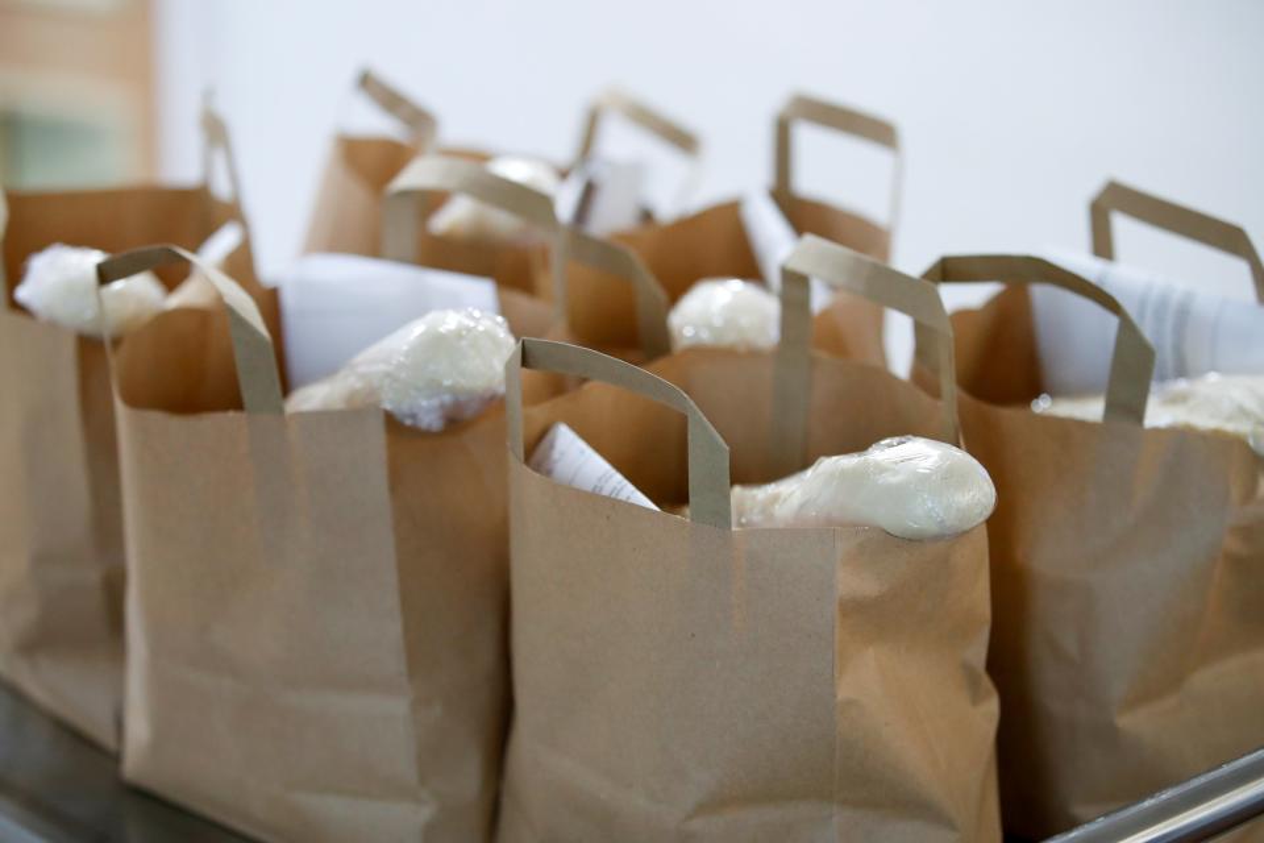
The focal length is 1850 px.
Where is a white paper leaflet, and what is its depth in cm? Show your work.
Pixel: (361, 307)
Endpoints: (282, 326), (487, 278)
Span in the image = √((487 − 282)² + (326 − 278)²) = 211 px
Actual span ≈ 14.5 cm
Distance from the camera = focal length × actual span / span in the image = 1850 × 14.5 / 211 = 127.1 cm
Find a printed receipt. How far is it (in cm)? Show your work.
Pixel: (582, 466)
Endpoints: (540, 443), (657, 509)
Span in the image = √((657 − 540)² + (509 − 443)²) = 134 px
Actual span ≈ 7.7 cm
Distance from the camera = focal length × actual span / span in the image = 1850 × 7.7 / 134 = 106.3 cm
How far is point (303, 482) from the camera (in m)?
1.101
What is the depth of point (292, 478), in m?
1.102
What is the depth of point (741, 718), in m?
0.985
